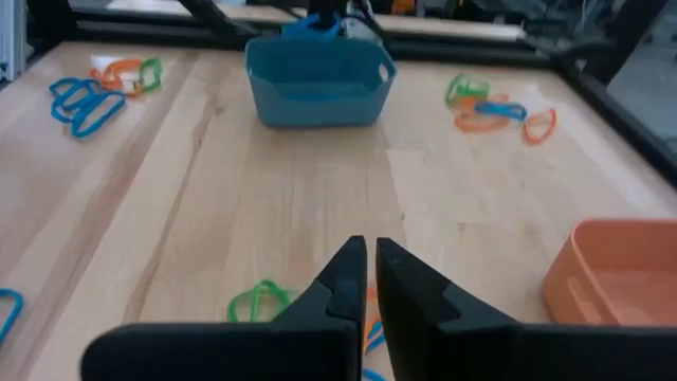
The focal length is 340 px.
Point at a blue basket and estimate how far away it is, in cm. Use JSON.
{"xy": [321, 80], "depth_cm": 42.4}
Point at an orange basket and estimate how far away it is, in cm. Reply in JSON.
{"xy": [615, 280], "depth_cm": 26.1}
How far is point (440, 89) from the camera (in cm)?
45.9
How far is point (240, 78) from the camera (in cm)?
43.3
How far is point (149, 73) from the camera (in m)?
0.42
